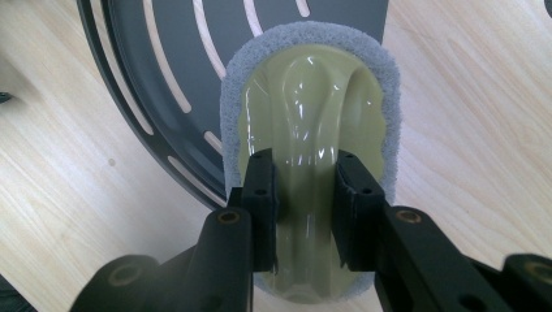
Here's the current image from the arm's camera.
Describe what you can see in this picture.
My black gripper fingers are around the olive-green handle of a scrubber with a grey sponge base, above a pale wood-grain surface and a dark grey slotted object.
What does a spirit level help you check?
Whether a surface is level or plumb.
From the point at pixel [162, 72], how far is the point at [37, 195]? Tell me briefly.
approx 6.2 inches
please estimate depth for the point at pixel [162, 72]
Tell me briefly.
9.0 inches.
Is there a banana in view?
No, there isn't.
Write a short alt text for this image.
A robot gripper at the handle of a green scrubber with a grey sponge, beside a dark slotted item on a light wood-grain surface.
